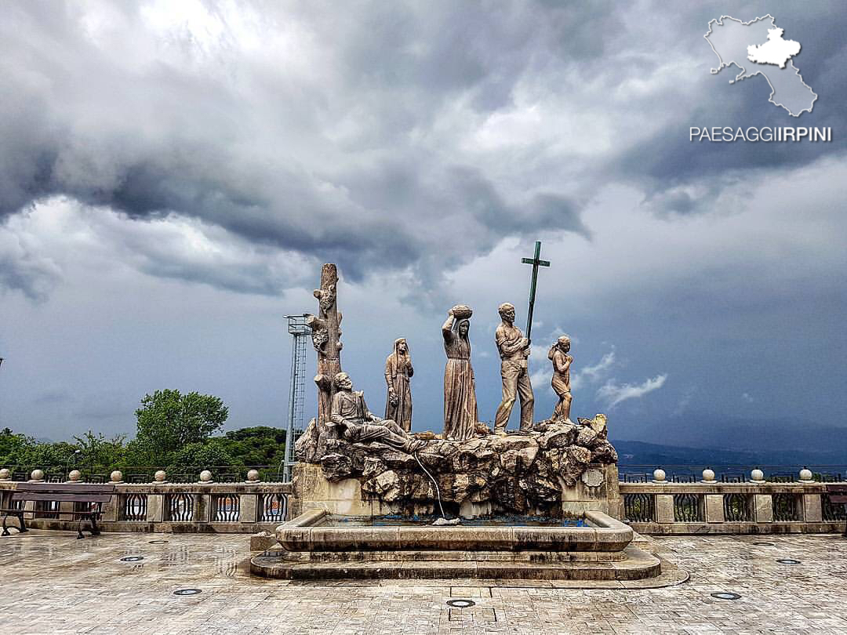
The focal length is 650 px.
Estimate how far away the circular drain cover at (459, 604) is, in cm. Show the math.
Edge pixels: (446, 603), (475, 603)
True size ≈ 39.3 cm
Size in pixels = 475 - 446 = 29 px
Depth = focal length × true size / size in pixels = 650 × 39.3 / 29 = 880.9 cm
